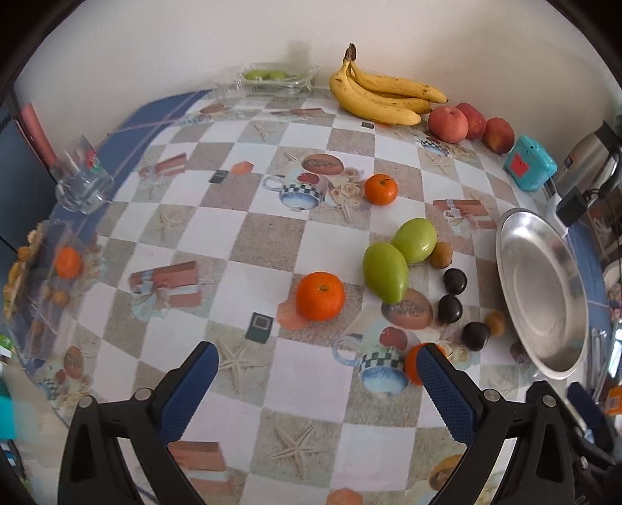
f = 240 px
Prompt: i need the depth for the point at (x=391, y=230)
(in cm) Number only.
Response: 24.0

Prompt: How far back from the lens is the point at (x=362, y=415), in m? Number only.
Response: 0.166

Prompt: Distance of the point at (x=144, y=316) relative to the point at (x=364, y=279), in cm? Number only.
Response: 22.1

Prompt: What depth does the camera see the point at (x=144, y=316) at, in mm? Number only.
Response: 192

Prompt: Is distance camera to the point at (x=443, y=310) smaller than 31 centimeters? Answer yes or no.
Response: yes

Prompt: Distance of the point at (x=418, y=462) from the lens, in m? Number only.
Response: 0.143

